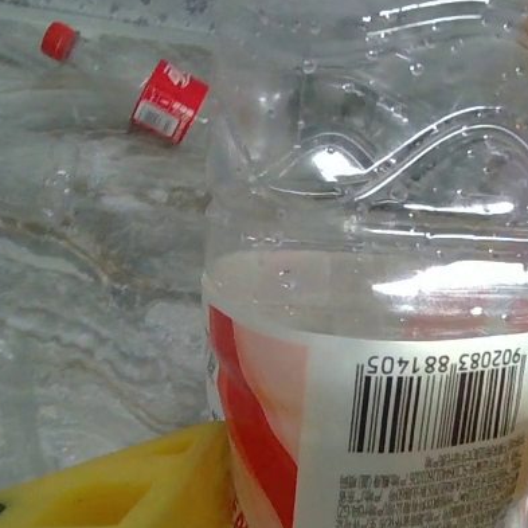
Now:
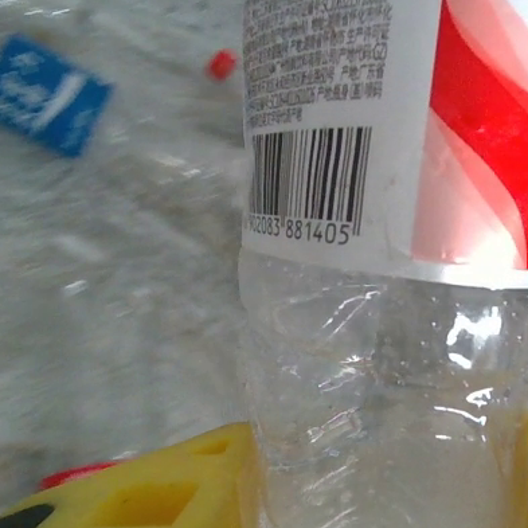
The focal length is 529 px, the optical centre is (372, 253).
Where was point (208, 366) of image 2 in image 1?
[103, 395]
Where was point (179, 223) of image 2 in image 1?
[39, 243]
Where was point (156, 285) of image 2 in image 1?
[22, 321]
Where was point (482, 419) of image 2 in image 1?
moved
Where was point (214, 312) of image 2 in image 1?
[99, 334]
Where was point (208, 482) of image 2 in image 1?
on the gripper
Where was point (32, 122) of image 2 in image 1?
out of view
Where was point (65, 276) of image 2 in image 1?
out of view
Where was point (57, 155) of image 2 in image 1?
out of view
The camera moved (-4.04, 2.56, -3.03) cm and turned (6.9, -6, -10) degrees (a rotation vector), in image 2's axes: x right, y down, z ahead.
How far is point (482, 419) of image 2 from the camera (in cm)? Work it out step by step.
Same point in image 1: it moved, so can't triangulate
Depth ≈ 7.7 cm
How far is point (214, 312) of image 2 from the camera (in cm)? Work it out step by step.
Same point in image 1: (99, 334)
Lens distortion: small
Without the rotation = (99, 334) rotated by (-6.9, 6, 10) degrees = (146, 352)
Disparity in x = 146 − 214 = -68 px
Pixels from centre = 146 − 372 = -226 px
Depth = (focal length × move right − pixels from centre × move ahead) ÷ disparity = (529 × (-4.04) − (-226) × (-3.03)) ÷ (-68) = (-2137.16 − 684.78) ÷ (-68) = -2821.94 ÷ (-68) = 41.5 cm
